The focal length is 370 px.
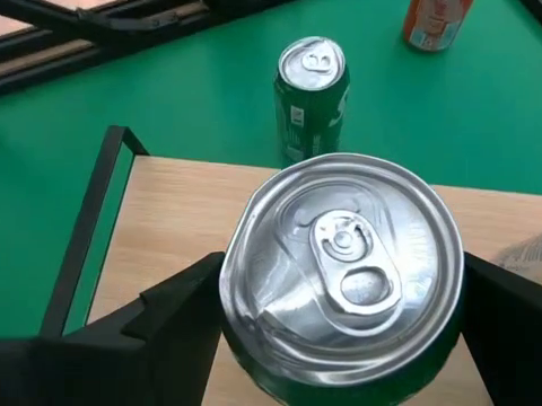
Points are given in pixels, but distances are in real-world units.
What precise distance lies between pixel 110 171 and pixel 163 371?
16.4 centimetres

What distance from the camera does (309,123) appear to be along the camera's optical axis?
0.313 meters

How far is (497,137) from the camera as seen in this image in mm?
389

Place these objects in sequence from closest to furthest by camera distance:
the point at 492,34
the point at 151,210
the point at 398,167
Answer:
the point at 398,167
the point at 151,210
the point at 492,34

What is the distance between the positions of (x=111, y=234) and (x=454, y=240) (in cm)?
20.1

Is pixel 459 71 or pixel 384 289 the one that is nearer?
pixel 384 289

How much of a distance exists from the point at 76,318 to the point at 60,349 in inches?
6.81

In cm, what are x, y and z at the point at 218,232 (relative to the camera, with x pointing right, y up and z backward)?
(-3.2, -1.8, -22.7)

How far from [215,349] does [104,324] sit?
0.035 meters

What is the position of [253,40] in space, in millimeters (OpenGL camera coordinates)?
(-21, 206, -463)

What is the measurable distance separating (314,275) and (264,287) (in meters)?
0.012

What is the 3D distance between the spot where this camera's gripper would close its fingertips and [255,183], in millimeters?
136

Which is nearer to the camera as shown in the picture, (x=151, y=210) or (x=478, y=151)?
(x=151, y=210)

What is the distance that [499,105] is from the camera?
40.3 cm

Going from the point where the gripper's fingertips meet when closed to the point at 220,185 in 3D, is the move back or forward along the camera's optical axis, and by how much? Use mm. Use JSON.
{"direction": "forward", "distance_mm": 130}

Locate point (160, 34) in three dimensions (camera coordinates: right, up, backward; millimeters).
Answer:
(-135, 209, -461)

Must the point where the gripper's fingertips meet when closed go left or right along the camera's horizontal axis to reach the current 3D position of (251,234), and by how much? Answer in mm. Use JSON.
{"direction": "left", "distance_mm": 24}

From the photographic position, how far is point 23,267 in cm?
38.1

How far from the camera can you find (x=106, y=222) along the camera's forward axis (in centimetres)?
21.5

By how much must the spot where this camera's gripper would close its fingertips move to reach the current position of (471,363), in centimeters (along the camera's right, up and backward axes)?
(9.1, -7.0, -8.3)

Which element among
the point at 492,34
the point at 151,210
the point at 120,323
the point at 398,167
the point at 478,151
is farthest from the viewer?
the point at 492,34

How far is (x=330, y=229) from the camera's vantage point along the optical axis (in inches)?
3.42

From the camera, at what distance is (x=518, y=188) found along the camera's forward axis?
0.367 metres

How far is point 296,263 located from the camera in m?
0.085

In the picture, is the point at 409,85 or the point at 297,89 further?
the point at 409,85

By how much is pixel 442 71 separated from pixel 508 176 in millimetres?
150

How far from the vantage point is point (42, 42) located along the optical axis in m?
0.463
